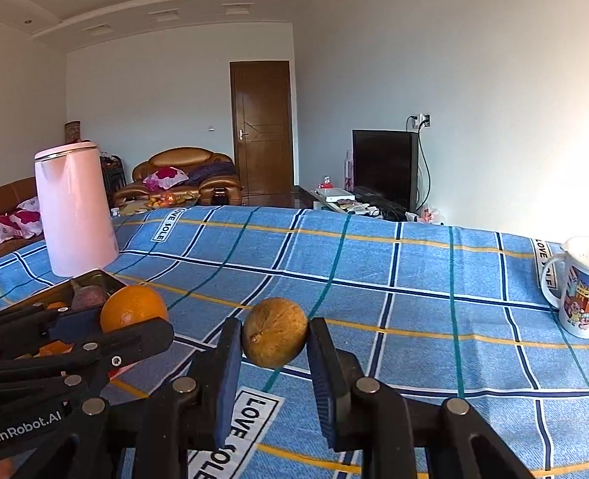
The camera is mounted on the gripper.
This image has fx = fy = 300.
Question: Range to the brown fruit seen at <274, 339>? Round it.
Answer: approx. 11cm

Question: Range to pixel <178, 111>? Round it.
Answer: approx. 383cm

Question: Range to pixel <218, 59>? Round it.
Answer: approx. 374cm

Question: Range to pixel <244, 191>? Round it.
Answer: approx. 452cm

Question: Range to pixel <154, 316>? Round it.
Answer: approx. 14cm

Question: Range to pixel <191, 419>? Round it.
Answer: approx. 7cm

